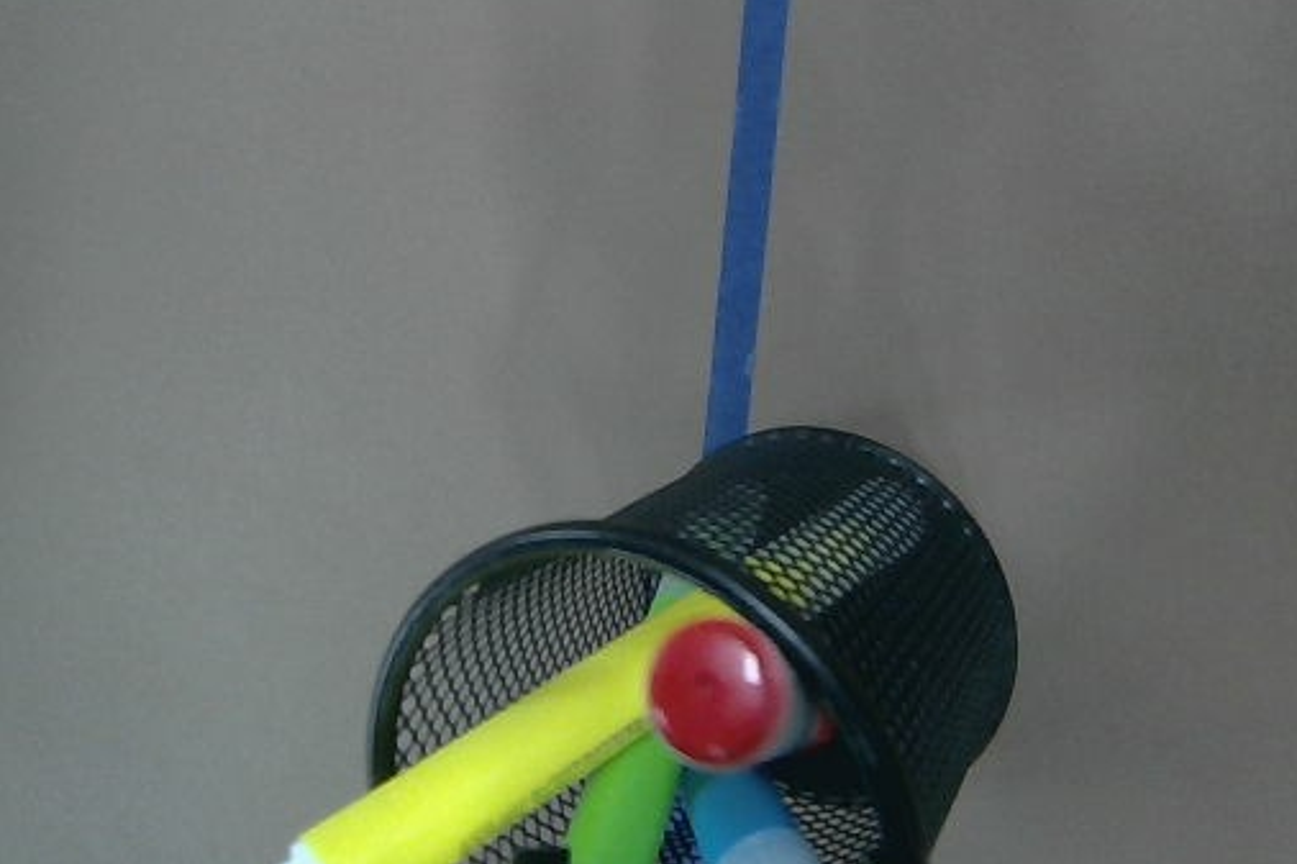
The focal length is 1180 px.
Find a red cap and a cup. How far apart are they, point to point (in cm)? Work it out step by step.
Red cap: at (718, 690), depth ≈ 18.2 cm
Cup: at (918, 557), depth ≈ 22.0 cm
Difference in the image plane ≈ 4.2 cm
Depth difference = 22.0 - 18.2 = 3.8 cm
Distance = sqrt(difference in the image plane^2 + depth difference^2) = sqrt(4.2^2 + 3.8^2) = 5.7 cm
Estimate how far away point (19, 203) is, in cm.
37.2
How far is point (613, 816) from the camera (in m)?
0.196
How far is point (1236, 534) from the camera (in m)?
0.217
